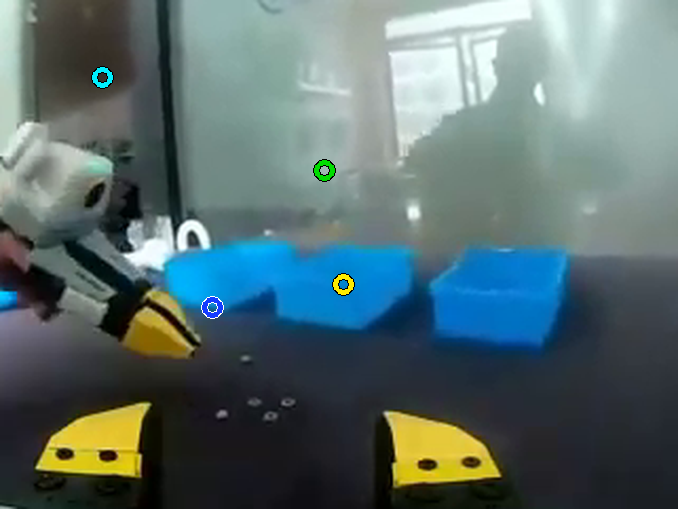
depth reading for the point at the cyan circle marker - 48.3 inches
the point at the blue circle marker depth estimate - 21.2 inches
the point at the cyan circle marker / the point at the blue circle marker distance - 44.0 inches
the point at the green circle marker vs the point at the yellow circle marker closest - The point at the yellow circle marker
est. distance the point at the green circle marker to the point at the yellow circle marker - 16.6 inches
